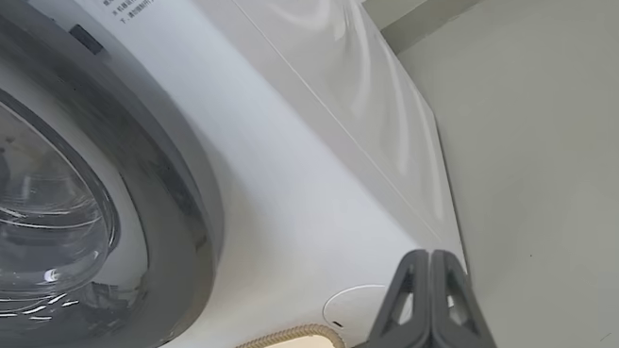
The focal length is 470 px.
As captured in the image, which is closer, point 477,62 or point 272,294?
point 272,294

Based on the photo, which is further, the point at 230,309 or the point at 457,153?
the point at 457,153

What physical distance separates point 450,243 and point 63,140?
396mm

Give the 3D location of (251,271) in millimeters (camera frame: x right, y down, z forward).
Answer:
(-58, 101, 501)

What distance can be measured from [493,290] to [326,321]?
20.4 centimetres

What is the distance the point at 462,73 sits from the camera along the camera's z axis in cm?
86.9

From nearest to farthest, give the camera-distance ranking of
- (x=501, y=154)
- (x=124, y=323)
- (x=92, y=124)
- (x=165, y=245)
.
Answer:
1. (x=92, y=124)
2. (x=165, y=245)
3. (x=124, y=323)
4. (x=501, y=154)

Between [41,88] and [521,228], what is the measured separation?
0.498 metres

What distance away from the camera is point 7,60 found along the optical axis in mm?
314

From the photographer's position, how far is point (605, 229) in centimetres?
46.3

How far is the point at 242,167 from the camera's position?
41.0 centimetres

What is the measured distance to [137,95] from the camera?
367 mm

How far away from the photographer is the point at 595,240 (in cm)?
46.3

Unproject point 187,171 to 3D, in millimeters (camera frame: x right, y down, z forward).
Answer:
(-88, -2, 369)

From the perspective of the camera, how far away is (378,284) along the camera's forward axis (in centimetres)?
50.2

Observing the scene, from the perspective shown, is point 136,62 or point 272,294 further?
point 272,294

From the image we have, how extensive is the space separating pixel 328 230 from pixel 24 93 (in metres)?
0.253

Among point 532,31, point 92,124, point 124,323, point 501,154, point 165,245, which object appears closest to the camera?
point 92,124

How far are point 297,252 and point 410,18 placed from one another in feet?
2.390

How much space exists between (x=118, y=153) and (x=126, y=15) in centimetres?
9.2

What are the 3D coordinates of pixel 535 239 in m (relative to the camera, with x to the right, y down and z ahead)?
(0.274, 0.080, 0.522)

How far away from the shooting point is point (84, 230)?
496mm

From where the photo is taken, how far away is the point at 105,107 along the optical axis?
0.324 meters
